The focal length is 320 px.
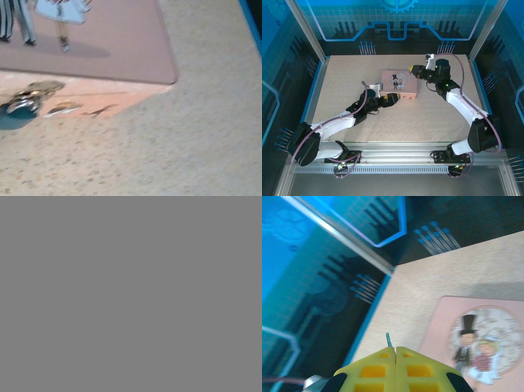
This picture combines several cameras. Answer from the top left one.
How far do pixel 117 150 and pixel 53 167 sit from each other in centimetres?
7.1

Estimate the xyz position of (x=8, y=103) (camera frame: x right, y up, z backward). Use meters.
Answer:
(-0.079, -0.004, -0.213)

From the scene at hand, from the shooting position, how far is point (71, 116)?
11.48 inches

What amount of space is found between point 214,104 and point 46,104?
0.291 m

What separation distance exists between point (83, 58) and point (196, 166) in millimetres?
232

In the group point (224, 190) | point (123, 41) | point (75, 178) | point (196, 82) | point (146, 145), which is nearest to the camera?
point (123, 41)

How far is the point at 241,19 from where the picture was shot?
2.165 feet

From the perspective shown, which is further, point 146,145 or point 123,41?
point 146,145

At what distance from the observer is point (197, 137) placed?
41.0 cm

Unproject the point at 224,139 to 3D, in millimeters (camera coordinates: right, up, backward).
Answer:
(133, -58, -451)

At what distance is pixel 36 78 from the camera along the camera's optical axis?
0.609ft

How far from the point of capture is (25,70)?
0.592 feet

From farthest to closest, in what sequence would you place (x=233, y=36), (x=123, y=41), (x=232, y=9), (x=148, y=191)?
(x=232, y=9)
(x=233, y=36)
(x=148, y=191)
(x=123, y=41)

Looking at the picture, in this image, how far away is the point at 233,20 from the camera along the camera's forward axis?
2.068 ft

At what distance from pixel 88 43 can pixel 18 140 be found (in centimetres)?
9.7

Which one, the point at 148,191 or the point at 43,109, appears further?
the point at 148,191

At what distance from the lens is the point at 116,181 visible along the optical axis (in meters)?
0.301

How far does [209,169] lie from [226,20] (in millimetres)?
325

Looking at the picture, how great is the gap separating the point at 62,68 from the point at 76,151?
0.107 m

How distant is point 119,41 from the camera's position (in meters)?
0.241

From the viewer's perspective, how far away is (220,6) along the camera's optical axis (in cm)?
60.6

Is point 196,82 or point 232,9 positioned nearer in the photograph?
point 196,82

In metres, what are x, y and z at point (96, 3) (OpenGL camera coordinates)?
(-0.025, 0.069, -0.238)
